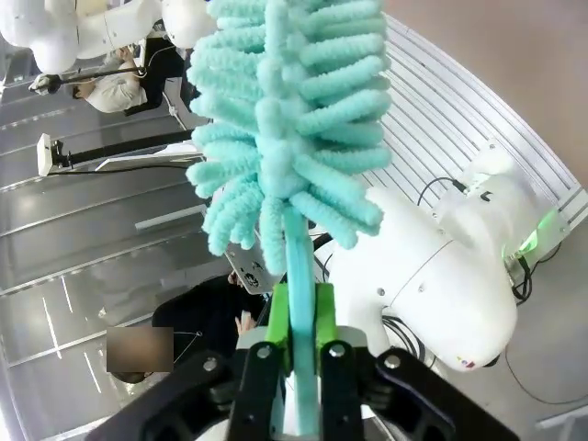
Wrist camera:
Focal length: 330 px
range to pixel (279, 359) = 99 mm
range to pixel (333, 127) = 99 mm
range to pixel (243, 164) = 105 mm
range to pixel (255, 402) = 79 mm
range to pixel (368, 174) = 839 mm
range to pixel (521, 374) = 1262 mm
